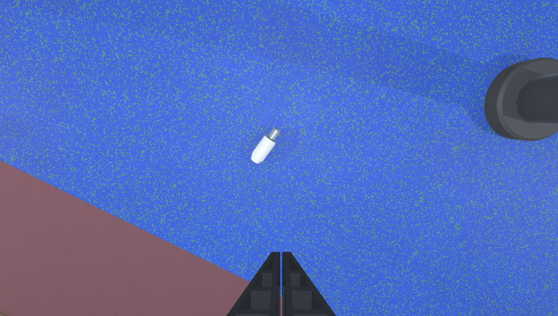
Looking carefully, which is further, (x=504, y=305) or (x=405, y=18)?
(x=504, y=305)

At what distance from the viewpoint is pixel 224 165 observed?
301mm

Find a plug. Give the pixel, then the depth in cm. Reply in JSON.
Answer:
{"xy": [264, 146], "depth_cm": 28.2}

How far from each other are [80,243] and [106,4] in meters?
1.234

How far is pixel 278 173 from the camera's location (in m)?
0.304

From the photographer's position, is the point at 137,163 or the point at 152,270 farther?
the point at 152,270

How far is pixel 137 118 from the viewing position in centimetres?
29.0

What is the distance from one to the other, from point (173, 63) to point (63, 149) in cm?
16.5

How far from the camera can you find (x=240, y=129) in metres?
0.294

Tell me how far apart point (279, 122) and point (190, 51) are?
12.7cm

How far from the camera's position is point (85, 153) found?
29.5 centimetres

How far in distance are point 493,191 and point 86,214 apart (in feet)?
4.516

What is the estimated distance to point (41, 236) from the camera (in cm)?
111.4

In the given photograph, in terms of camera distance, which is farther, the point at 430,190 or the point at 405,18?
the point at 430,190

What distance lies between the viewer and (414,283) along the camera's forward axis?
33.2 cm

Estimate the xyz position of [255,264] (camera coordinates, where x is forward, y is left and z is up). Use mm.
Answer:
(323, 30, -138)

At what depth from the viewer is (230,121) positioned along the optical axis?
292 millimetres

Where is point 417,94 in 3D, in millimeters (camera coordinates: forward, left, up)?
(291, -160, 73)
